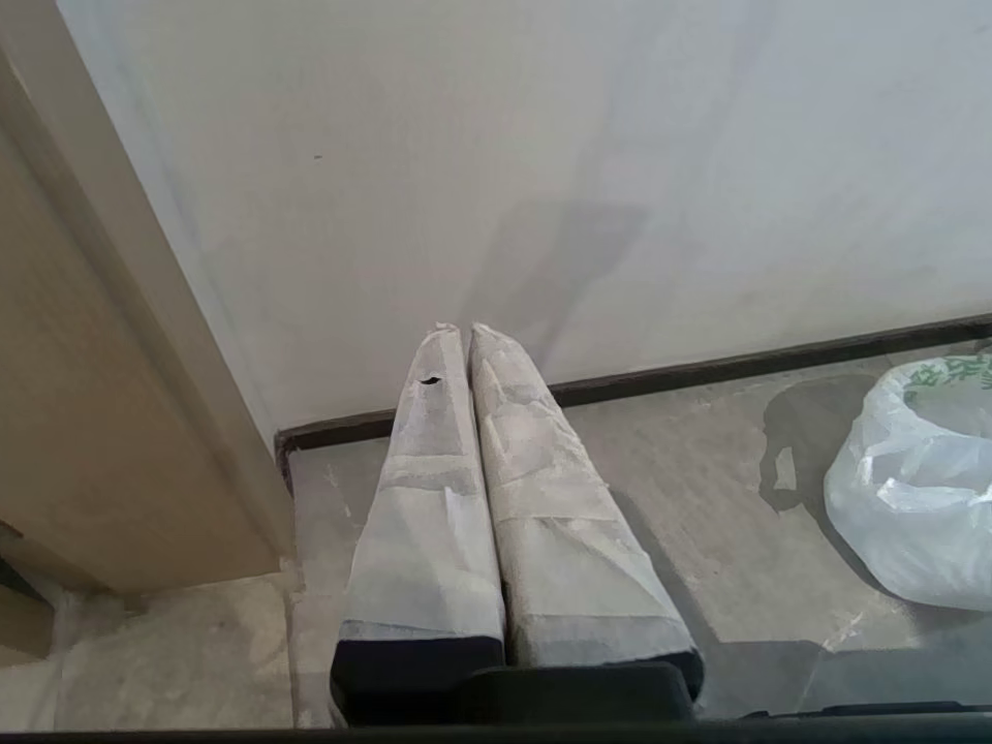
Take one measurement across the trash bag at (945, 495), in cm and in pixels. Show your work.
True size ≈ 25.7 cm
Edge pixels: (945, 358), (945, 606)
Apparent size = 606 - 358 = 248 px
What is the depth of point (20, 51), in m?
0.258
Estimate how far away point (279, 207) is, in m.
0.522
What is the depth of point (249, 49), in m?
0.410
